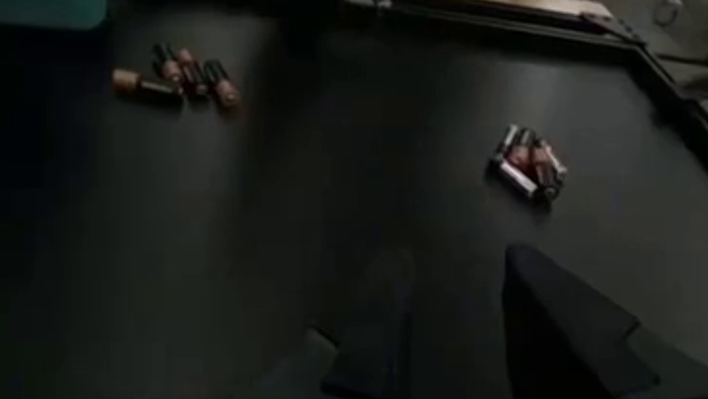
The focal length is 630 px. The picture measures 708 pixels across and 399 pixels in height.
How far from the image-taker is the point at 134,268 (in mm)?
340

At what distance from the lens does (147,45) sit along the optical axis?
1.688 ft

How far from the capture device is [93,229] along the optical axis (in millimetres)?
356

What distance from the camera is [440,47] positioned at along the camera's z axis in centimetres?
61.3

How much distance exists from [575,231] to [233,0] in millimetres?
386

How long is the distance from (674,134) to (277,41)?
374 millimetres

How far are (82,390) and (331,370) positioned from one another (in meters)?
0.25

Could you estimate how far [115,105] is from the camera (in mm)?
445

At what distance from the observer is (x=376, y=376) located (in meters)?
0.07

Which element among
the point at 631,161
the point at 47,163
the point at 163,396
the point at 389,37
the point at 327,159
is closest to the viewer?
the point at 163,396

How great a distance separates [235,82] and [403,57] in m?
0.17

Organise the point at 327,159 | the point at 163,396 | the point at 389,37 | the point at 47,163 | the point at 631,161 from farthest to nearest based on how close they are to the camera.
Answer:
the point at 389,37 → the point at 631,161 → the point at 327,159 → the point at 47,163 → the point at 163,396

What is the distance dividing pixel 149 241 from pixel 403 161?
0.19 m

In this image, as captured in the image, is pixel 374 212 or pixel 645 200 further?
pixel 645 200

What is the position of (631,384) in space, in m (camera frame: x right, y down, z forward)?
(0.028, 0.019, 0.063)

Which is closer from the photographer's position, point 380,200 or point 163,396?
point 163,396

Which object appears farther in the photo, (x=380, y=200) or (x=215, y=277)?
(x=380, y=200)

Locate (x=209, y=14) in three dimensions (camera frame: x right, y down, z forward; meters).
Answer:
(-0.131, -0.169, 0.575)

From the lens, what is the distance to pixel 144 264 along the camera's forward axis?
1.126 feet

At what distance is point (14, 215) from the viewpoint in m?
0.35

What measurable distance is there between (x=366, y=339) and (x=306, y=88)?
0.45 m

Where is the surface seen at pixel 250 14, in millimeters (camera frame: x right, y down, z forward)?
(-97, -174, 591)

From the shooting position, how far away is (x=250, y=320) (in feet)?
1.07
